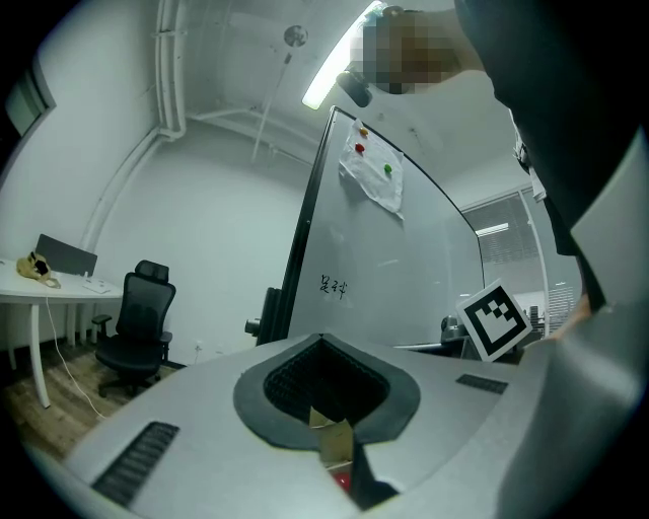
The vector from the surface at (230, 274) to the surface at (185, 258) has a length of 55.5 cm.
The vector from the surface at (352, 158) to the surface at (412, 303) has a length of 37.3 cm.
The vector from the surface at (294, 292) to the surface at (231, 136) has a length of 300.5 cm.
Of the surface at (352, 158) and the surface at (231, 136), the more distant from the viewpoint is the surface at (231, 136).
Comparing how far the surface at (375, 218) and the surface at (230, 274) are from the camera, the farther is the surface at (230, 274).
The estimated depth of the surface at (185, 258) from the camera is 136.4 cm.
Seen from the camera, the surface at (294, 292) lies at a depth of 21.1 cm.
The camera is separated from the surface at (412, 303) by 32.0 cm.
